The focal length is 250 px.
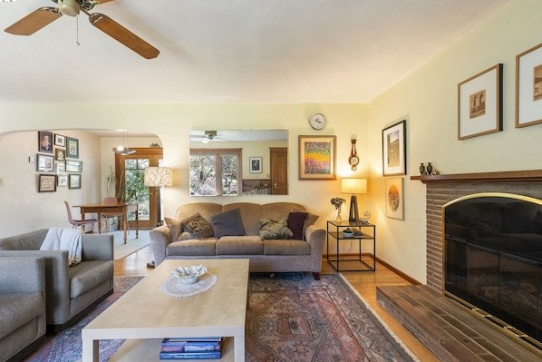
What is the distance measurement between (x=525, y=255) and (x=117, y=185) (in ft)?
25.0

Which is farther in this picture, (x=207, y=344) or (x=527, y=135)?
(x=527, y=135)

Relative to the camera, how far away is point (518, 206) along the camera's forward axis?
65.4 inches

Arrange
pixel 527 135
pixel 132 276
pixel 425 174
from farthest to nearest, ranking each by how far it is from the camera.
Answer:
pixel 132 276, pixel 425 174, pixel 527 135

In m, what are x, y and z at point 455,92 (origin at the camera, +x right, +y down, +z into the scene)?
(1.71, -0.82, 2.37)

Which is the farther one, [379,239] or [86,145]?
[86,145]

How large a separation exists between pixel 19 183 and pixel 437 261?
655 cm

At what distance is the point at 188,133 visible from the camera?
4.00 metres

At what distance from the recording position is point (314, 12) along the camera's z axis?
6.17 ft

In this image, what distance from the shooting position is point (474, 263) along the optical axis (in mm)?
2008

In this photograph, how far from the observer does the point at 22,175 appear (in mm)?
4502

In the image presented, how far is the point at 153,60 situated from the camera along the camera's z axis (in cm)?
260

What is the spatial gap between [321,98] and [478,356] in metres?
3.30

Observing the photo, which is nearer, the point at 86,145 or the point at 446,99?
the point at 446,99

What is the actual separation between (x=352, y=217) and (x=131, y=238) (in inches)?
184

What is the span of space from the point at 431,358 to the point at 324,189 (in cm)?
260

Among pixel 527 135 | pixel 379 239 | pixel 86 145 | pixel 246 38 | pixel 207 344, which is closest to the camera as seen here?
pixel 207 344

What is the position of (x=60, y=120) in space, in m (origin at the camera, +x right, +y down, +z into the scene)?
(-3.34, -0.96, 3.89)

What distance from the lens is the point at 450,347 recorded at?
1617mm

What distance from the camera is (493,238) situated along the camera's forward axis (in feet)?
6.03

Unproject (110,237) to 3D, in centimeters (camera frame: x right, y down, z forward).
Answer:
(-170, 59, 258)

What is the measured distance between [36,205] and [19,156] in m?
0.99

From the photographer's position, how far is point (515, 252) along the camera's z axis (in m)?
1.68
